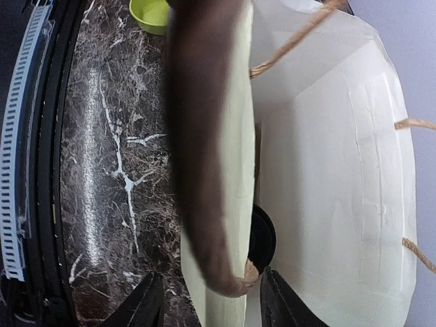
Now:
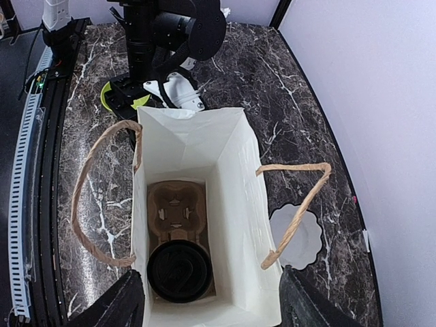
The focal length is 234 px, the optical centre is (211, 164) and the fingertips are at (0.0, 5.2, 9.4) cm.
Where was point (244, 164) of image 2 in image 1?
[364, 110]
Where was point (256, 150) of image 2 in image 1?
[397, 94]
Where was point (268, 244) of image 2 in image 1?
[400, 230]
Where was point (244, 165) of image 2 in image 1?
[362, 111]
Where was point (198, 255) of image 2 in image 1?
[264, 225]
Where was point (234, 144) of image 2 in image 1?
[339, 79]
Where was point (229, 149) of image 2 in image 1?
[328, 85]
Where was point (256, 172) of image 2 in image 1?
[396, 125]
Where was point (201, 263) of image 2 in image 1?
[267, 235]
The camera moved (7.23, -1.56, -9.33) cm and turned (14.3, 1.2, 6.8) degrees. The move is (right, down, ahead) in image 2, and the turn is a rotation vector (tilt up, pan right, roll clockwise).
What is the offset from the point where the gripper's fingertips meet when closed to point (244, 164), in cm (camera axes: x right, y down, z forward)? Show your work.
In image 1: (364, 110)
Lens distortion: too large to triangulate
Depth ≈ 24.7 cm
Right of the camera = (x − centre x) × depth ÷ focal length = (244 − 211) × 24.7 ÷ 234 = 3.5 cm
Down from the camera = (y − centre y) × depth ÷ focal length = (164 − 164) × 24.7 ÷ 234 = 0.0 cm
From the fingertips = (right, down, depth) − fingertips = (3.5, 0.0, 24.7) − (0.0, 5.2, 9.4) = (3.5, -5.2, 15.3) cm
Between the fingers? no
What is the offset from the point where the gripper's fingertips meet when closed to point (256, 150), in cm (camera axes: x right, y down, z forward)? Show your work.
In image 1: (397, 94)
Lens distortion: too large to triangulate
Depth ≈ 21.8 cm
Right of the camera = (x − centre x) × depth ÷ focal length = (256 − 211) × 21.8 ÷ 234 = 4.2 cm
Down from the camera = (y − centre y) × depth ÷ focal length = (150 − 164) × 21.8 ÷ 234 = -1.3 cm
From the fingertips = (right, down, depth) − fingertips = (4.2, -1.3, 21.8) − (0.0, 5.2, 9.4) = (4.2, -6.5, 12.4) cm
Between the fingers? no
